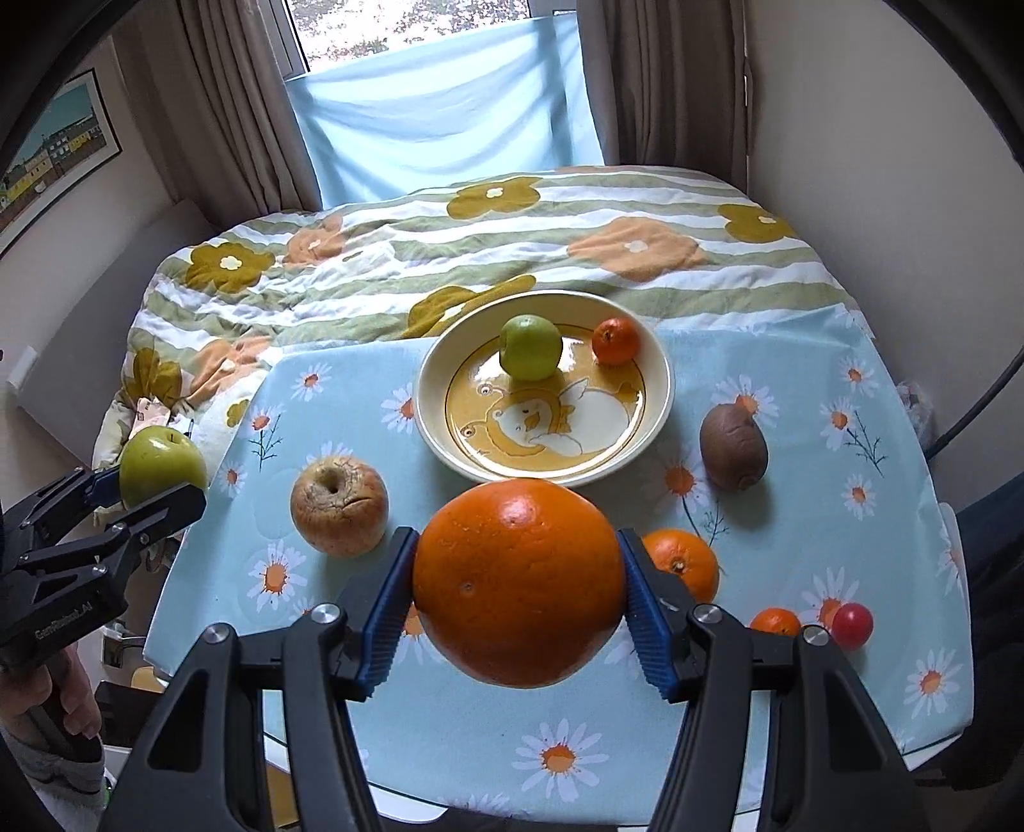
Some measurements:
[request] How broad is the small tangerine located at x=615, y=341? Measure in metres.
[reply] approximately 0.04 m
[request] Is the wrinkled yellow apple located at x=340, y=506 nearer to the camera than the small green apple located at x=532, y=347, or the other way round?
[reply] the wrinkled yellow apple
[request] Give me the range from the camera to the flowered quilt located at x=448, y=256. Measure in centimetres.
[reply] approximately 83 cm
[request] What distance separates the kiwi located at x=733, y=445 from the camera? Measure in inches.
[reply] approximately 9 in
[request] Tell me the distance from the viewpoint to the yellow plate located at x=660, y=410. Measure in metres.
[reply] approximately 0.26 m
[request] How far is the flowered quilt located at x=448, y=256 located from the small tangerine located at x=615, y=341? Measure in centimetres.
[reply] approximately 67 cm
